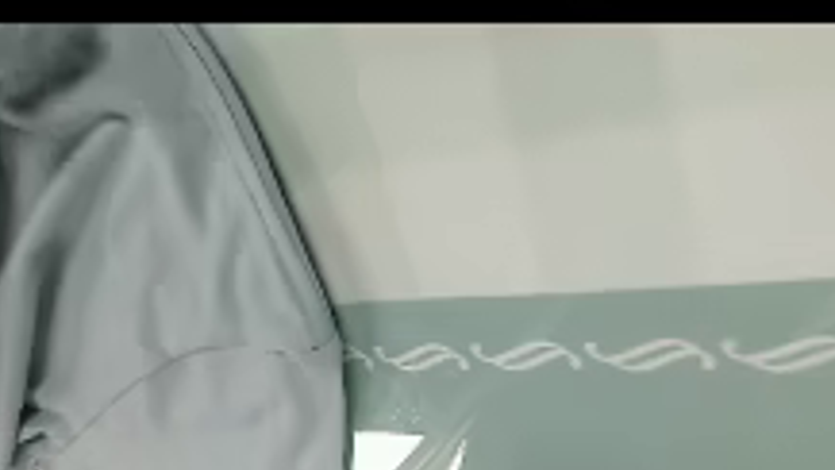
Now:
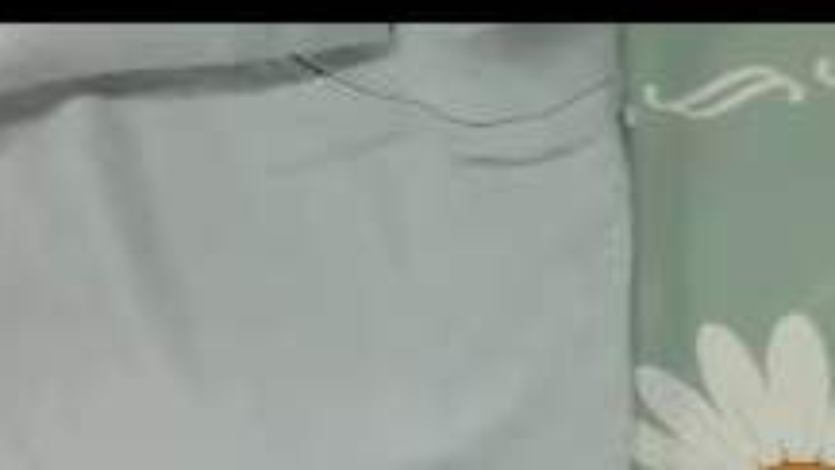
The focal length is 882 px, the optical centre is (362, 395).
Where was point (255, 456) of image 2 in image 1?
out of view
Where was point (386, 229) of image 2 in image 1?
[304, 415]
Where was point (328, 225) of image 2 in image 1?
[261, 408]
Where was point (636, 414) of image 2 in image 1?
out of view
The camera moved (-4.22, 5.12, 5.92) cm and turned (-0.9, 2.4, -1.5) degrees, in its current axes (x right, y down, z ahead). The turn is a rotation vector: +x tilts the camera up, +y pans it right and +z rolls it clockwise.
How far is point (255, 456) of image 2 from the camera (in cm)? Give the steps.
Match in image 1: out of view, so can't triangulate
Depth: about 35.3 cm
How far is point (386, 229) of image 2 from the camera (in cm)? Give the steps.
Match in image 1: (304, 415)
Lens distortion: small
With the camera's turn undone = (304, 415) rotated by (0.9, -2.4, 1.5) degrees = (266, 399)
Parallax in y = 399 - 229 = 170 px
Pixels from centre = 399 - 395 = 4 px
Depth = (focal length * move down - pixels from centre * move ahead) / parallax = (882 * 5.12 - 4 * 5.92) / 170 = (4515.84 - 23.68) / 170 = 4492.16 / 170 = 26.4 cm
